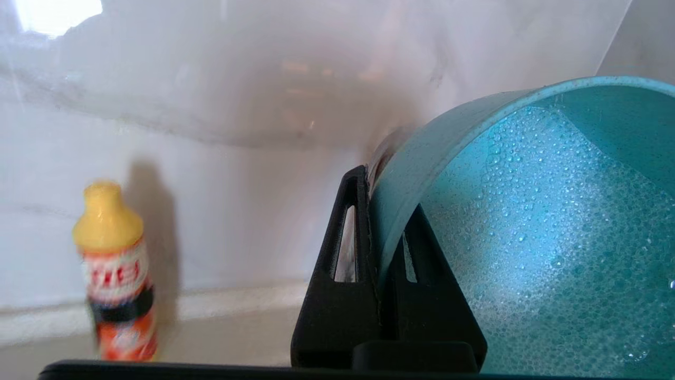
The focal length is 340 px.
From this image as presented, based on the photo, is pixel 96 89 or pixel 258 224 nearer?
pixel 96 89

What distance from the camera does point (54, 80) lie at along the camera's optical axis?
330mm

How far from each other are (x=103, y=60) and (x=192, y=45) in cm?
8.7

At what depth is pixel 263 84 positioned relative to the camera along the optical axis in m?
0.40

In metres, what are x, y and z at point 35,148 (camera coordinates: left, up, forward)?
(0.311, 0.048, 0.348)

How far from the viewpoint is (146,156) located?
39.0cm

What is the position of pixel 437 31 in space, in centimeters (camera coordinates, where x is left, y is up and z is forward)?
(-13.0, 21.1, 43.9)

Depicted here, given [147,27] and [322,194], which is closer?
[147,27]

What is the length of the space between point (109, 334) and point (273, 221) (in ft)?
0.73

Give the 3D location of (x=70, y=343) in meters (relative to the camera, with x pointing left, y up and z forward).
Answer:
(0.310, -0.173, 0.394)

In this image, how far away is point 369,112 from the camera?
461 millimetres

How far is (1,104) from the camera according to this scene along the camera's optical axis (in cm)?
32.3

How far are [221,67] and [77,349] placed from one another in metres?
0.36

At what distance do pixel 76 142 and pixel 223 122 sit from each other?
0.15 m

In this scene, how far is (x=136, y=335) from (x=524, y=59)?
0.61 m

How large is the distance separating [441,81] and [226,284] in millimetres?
417

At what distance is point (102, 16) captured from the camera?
0.32 m

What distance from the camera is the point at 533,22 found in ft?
1.52

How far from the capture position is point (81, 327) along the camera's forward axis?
1.351 ft

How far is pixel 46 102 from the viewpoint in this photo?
1.101 feet
